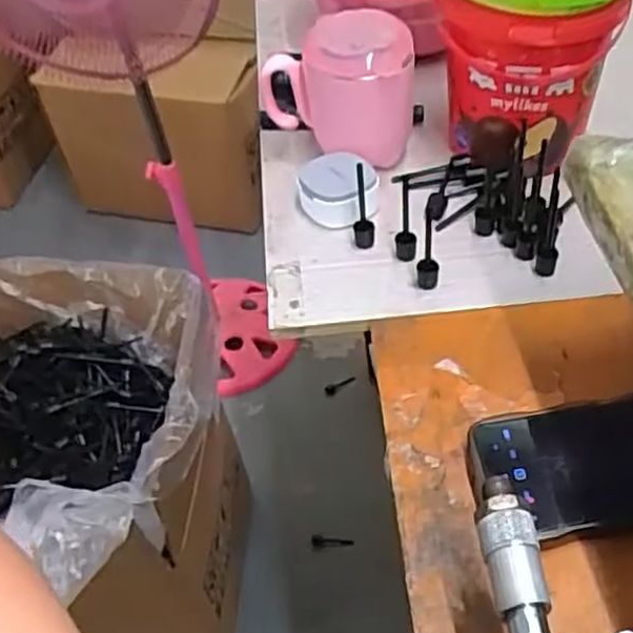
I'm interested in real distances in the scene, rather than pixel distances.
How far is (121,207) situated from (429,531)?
1.536m

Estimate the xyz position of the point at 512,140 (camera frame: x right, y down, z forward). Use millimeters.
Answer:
(146, -127, 556)

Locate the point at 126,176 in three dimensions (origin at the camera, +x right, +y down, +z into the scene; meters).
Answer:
(-0.378, -0.277, 1.688)

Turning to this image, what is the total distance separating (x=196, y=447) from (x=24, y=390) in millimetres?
279

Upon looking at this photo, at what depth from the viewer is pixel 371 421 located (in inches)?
51.76

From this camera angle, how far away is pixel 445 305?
501 mm

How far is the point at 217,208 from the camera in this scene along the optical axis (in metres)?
1.699

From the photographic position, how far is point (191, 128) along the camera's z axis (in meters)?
1.577

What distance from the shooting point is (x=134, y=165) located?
5.405 ft

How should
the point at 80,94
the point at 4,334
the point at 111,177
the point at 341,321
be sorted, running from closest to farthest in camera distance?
the point at 341,321 < the point at 4,334 < the point at 80,94 < the point at 111,177

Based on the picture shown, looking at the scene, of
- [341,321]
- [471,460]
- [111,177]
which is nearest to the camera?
[471,460]

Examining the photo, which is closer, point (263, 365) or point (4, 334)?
point (4, 334)

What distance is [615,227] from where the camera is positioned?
1.083ft

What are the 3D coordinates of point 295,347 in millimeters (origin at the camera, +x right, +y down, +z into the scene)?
(-32, 64, 1440)

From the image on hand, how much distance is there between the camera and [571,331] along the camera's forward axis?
461mm

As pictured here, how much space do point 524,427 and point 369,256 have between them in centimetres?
18.9

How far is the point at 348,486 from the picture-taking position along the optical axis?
1225 millimetres

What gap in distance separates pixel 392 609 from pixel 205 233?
98.6 centimetres

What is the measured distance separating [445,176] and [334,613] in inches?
29.10

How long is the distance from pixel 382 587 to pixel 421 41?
29.19 inches

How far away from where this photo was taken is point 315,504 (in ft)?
4.019

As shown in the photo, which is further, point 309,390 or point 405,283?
point 309,390

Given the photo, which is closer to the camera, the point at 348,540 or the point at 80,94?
the point at 348,540
